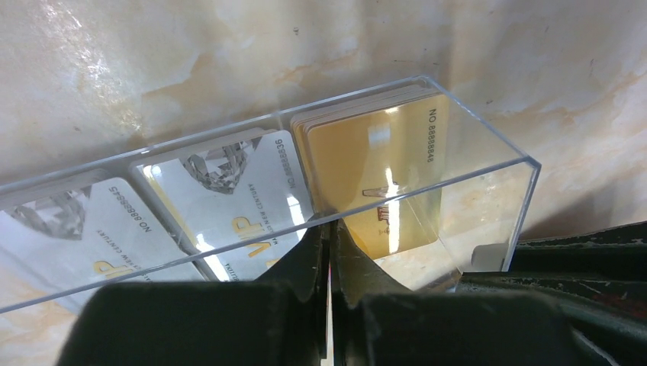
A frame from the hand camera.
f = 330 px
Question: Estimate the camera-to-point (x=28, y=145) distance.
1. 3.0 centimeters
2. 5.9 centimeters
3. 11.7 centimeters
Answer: 3. 11.7 centimeters

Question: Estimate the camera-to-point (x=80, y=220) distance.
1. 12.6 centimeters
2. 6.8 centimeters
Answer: 1. 12.6 centimeters

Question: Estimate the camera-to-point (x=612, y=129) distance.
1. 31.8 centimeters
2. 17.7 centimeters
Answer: 2. 17.7 centimeters

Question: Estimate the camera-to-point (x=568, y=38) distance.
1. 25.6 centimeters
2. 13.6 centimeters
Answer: 2. 13.6 centimeters

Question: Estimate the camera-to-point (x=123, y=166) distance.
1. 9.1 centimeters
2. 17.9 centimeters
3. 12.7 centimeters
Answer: 3. 12.7 centimeters

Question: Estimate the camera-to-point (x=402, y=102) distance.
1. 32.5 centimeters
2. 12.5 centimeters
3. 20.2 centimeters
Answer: 2. 12.5 centimeters

